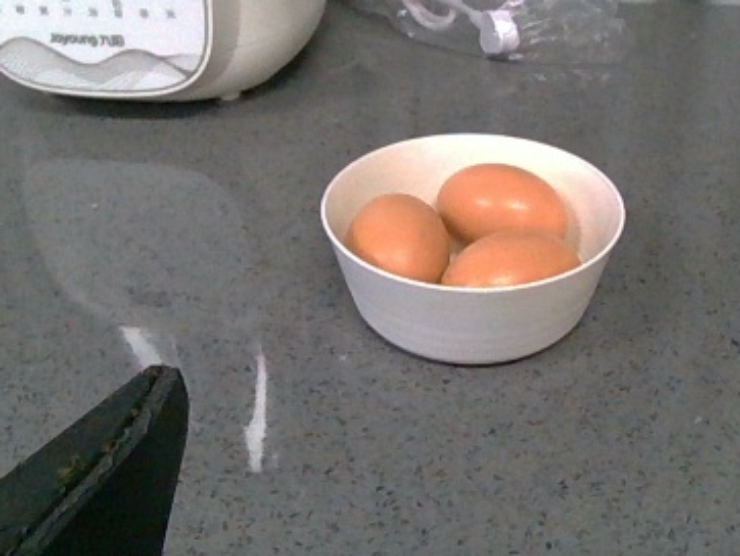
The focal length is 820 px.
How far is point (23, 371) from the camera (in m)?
0.31
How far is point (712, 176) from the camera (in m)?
0.44
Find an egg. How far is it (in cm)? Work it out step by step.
Location: (395, 236)
Endpoints: (358, 212), (447, 257)
Span in the image = √((447 - 358)² + (257 - 212)²) = 100 px
True span ≈ 4.1 cm
Depth = focal length × true span / span in the image = 820 × 4.1 / 100 = 33.6 cm
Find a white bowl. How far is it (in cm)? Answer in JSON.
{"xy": [444, 323], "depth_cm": 28.7}
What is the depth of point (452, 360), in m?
0.30
